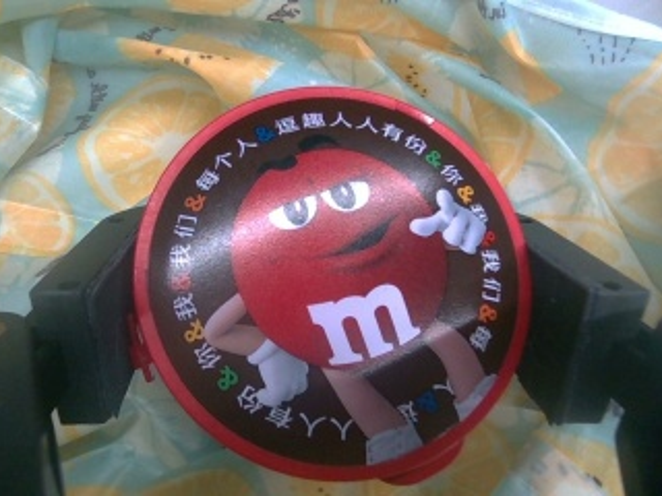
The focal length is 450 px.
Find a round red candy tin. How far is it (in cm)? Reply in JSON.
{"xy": [329, 284], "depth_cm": 7.7}
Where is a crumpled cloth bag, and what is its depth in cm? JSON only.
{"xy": [52, 135], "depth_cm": 13.8}
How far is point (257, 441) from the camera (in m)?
0.073
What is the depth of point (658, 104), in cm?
11.2
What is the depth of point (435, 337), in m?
0.078
